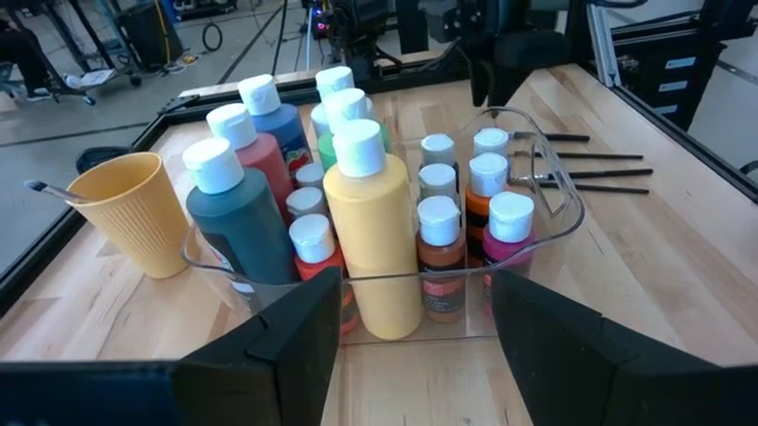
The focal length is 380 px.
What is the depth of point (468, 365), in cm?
27.0
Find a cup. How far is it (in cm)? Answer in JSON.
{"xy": [135, 213], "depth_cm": 33.3}
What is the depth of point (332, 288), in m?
0.092
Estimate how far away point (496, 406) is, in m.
0.246
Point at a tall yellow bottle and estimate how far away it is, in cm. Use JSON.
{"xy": [367, 189], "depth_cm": 20.6}
